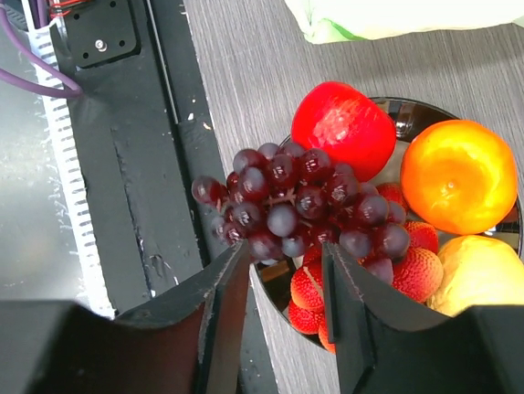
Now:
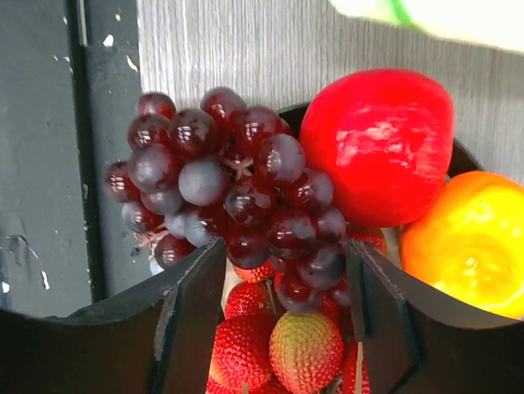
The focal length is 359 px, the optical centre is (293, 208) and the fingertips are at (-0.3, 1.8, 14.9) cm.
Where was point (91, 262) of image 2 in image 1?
[204, 263]
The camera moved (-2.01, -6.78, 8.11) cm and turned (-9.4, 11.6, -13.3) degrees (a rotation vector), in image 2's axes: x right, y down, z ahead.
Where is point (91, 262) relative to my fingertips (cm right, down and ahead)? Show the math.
Match in image 1: (204, 263)
Lens distortion: small
With the camera's turn undone = (204, 263) rotated by (9.4, -11.6, 13.3) degrees = (119, 174)
Shift in y = 174 − 262 = -88 px
Pixels from centre = 174 − 208 = -34 px
Depth = (focal length × move down − pixels from centre × move ahead) / shift = (359 × (-6.78) − (-34) × 8.11) / (-88) = (-2434.02 − (-275.74)) / (-88) = -2158.28 / (-88) = 24.5 cm
Right of the camera ≈ -14.0 cm
Down from the camera ≈ 3.8 cm
Offset = (right, down, depth) − fingertips = (-14.0, 3.8, 24.5) − (-0.3, 1.8, 14.9) = (-13.7, 2.0, 9.6) cm
Between the fingers? no
